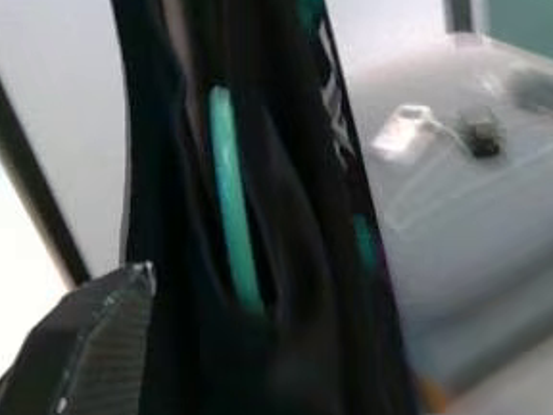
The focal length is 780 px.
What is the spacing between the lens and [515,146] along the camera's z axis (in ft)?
3.019

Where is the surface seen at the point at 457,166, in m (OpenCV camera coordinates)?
(0.219, -0.051, 0.919)

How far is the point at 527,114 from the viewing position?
966mm

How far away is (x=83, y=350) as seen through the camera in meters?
0.087

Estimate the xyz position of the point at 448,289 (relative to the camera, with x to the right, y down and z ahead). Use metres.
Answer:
(0.186, 0.087, 0.828)

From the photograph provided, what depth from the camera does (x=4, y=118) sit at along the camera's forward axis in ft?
3.298

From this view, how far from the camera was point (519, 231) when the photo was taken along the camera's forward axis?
0.836 m

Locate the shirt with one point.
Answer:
[248,237]

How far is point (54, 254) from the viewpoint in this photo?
3.551 feet

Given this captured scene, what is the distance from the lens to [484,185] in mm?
885

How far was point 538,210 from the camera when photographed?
846 millimetres
